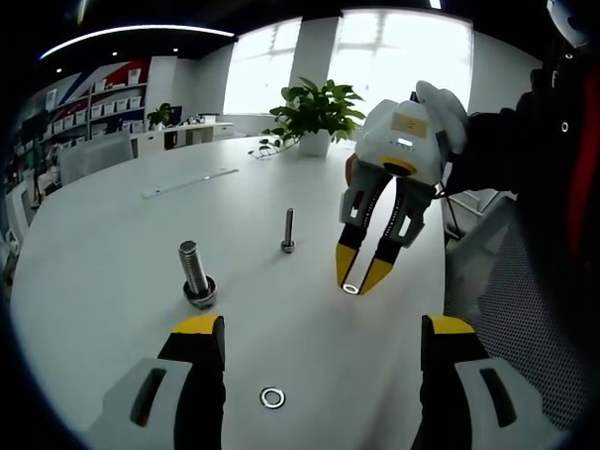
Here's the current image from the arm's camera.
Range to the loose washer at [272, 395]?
116 mm
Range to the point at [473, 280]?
203 mm
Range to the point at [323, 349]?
157 mm
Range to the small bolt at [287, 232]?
265 mm
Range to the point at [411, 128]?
112 mm
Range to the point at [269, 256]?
266 mm
